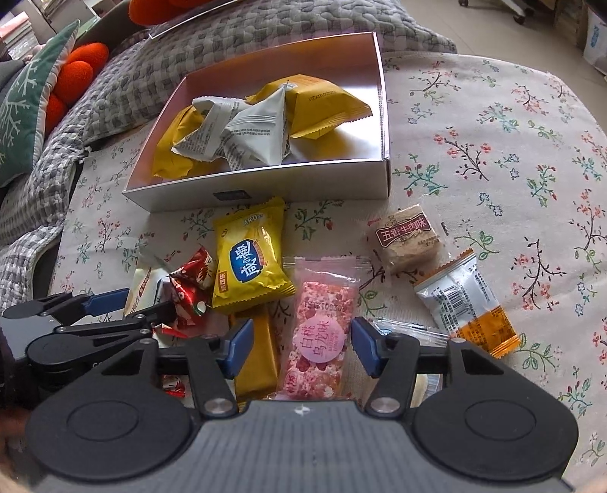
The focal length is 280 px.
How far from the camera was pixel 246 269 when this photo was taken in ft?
0.606

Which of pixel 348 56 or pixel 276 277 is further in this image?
pixel 348 56

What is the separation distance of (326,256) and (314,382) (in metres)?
0.089

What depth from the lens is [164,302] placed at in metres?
0.198

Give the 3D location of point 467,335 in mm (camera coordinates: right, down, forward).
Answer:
(101, 47, 144)

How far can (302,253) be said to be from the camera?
206mm

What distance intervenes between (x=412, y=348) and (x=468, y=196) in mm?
157

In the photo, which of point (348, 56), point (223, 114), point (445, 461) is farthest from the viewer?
point (348, 56)

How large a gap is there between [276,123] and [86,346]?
0.663ft

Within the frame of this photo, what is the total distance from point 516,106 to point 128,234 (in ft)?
1.484

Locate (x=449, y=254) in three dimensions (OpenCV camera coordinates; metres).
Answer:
(0.102, -0.002, 0.174)

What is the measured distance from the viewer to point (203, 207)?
0.841ft

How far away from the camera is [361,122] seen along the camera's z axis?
0.234 meters

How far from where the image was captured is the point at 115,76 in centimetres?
35.1

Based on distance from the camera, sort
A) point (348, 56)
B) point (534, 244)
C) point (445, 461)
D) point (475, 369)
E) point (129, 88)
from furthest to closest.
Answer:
point (129, 88), point (348, 56), point (534, 244), point (475, 369), point (445, 461)

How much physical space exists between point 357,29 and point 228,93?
180 mm

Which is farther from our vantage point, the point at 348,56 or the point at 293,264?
the point at 348,56

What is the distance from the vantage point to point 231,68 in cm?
28.7

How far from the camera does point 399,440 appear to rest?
0.147 ft

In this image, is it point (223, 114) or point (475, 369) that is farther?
point (223, 114)

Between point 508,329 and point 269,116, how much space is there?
0.751ft

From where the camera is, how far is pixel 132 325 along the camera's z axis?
0.530 feet

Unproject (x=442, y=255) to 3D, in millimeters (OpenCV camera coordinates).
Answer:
(96, -2, 174)
